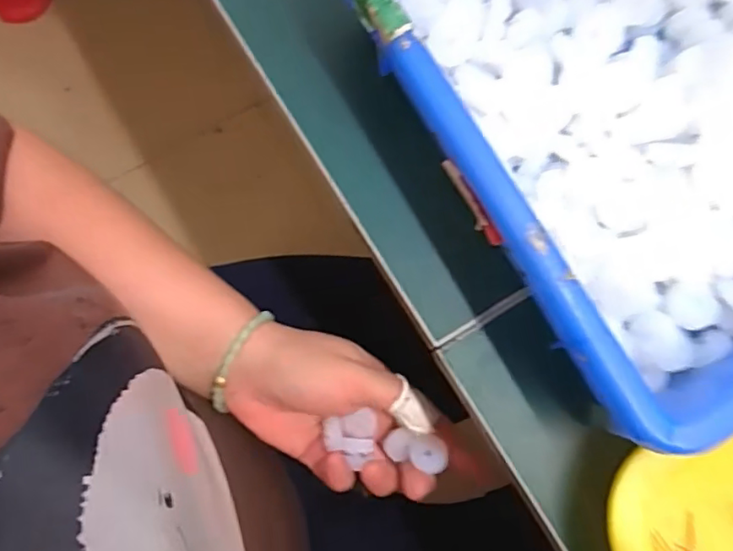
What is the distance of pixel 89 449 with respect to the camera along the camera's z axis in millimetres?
214

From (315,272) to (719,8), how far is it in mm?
333

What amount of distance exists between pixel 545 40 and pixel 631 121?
0.052m

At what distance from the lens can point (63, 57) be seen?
3.645 feet

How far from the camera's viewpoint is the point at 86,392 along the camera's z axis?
22.3 cm

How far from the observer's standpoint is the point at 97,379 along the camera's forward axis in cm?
23.1

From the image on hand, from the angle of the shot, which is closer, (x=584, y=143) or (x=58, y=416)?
(x=58, y=416)

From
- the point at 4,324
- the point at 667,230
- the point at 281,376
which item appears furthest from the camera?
the point at 281,376

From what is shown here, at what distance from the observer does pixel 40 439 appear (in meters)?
0.201

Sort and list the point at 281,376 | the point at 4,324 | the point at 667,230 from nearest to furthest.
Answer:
the point at 4,324, the point at 667,230, the point at 281,376

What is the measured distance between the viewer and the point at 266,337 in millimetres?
319

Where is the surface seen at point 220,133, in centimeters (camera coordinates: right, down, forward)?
(-27.2, -26.4, 105.7)

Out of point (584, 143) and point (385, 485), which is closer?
point (584, 143)

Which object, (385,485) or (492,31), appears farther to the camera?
(385,485)

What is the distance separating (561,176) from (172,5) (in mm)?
1042

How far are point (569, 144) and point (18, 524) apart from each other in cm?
26.0

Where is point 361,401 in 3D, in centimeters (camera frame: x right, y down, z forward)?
(-0.3, 7.0, 31.3)

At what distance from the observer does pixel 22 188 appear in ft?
1.023

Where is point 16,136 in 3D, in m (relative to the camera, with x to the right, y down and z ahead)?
(-0.201, -0.080, 0.325)

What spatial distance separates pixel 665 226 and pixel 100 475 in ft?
0.801

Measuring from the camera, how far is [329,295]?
0.483 meters

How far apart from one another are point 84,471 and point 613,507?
0.655ft

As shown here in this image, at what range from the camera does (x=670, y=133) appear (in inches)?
9.65
